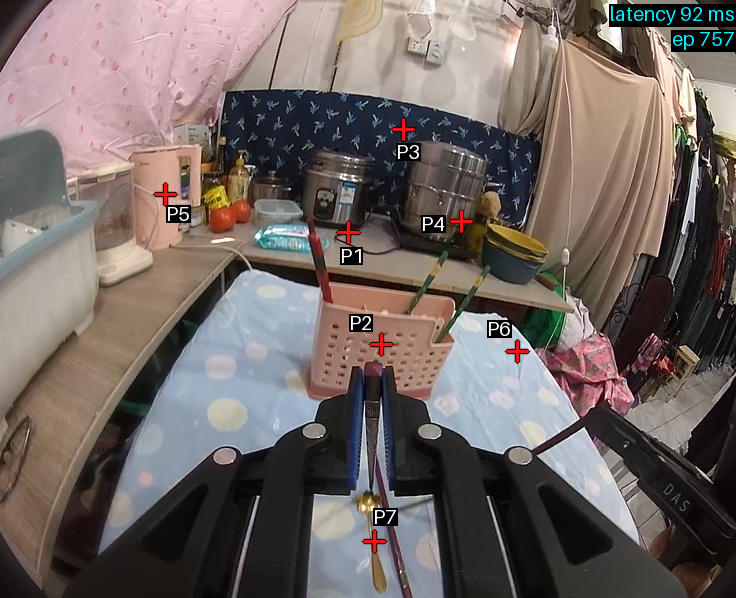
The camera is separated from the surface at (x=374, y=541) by 8.7 inches.
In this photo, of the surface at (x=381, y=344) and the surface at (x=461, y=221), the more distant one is the surface at (x=461, y=221).
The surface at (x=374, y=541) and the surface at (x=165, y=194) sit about 29.2 inches from each other.
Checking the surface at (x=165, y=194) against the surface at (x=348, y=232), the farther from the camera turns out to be the surface at (x=348, y=232).
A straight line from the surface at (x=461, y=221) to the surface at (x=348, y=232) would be 15.2 inches long.
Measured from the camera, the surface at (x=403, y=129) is 42.0 inches away.
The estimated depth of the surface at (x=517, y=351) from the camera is 23.2 inches.
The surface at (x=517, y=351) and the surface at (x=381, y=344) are 15.9 inches apart.
